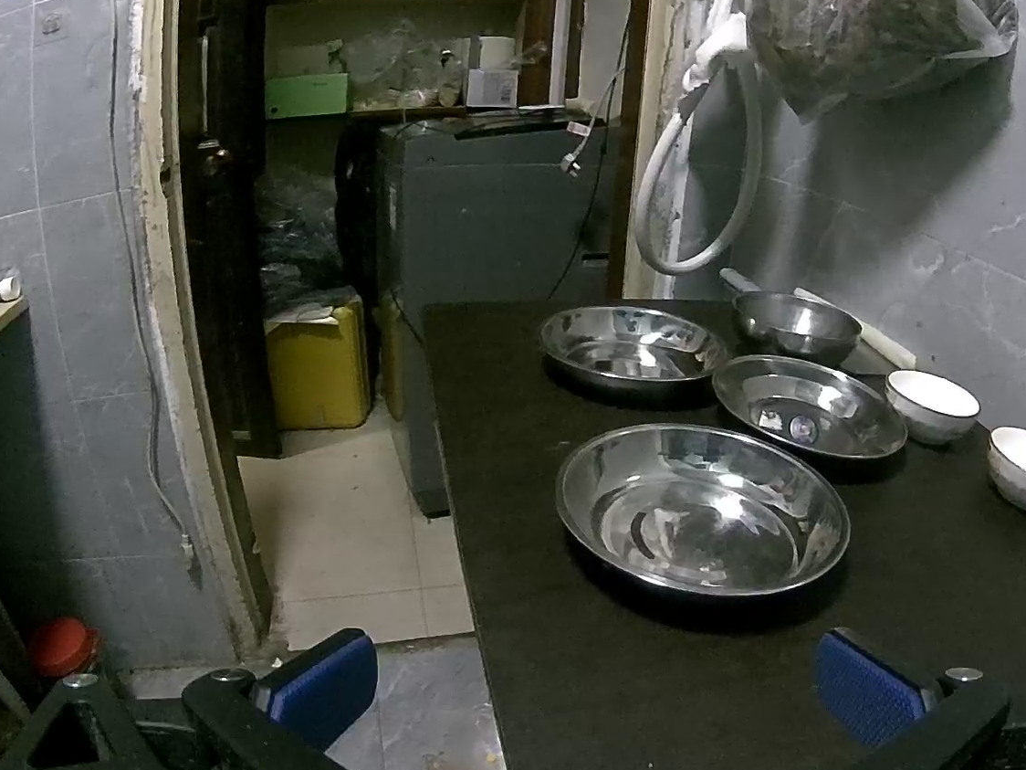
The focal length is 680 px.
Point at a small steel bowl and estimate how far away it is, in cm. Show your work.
Position in the image: (632, 353)
Edges: (540, 337), (714, 369)
Apparent size = sqrt((714 - 540)^2 + (369 - 337)^2) = 177 px
Real size: about 15.0 cm
Depth = focal length * real size / apparent size = 680 * 15.0 / 177 = 57.6 cm
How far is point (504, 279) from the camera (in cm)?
131.3
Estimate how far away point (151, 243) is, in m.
0.756
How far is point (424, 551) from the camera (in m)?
1.504
